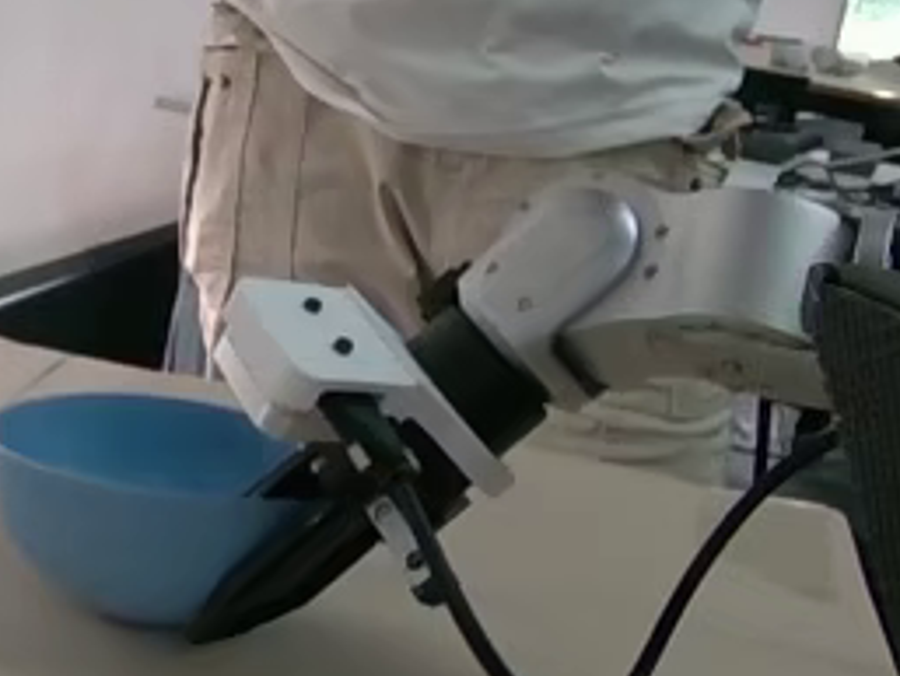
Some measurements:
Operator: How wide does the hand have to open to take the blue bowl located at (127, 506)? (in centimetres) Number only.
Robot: 10.0
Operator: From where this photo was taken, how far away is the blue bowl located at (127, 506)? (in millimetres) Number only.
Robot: 428
